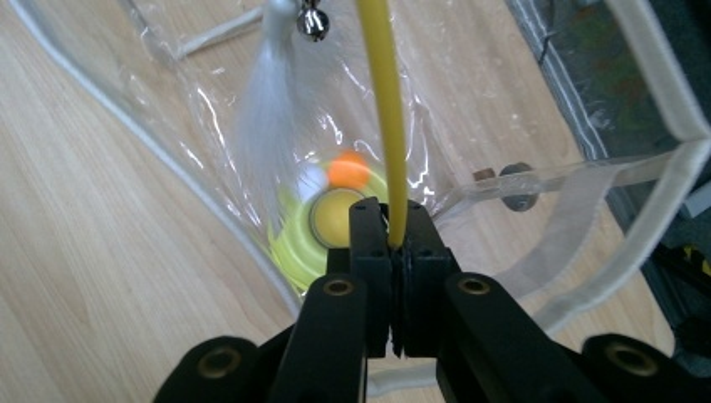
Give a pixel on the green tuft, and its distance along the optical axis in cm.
not in view
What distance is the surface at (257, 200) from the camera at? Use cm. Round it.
32
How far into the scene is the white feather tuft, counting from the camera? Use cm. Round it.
32
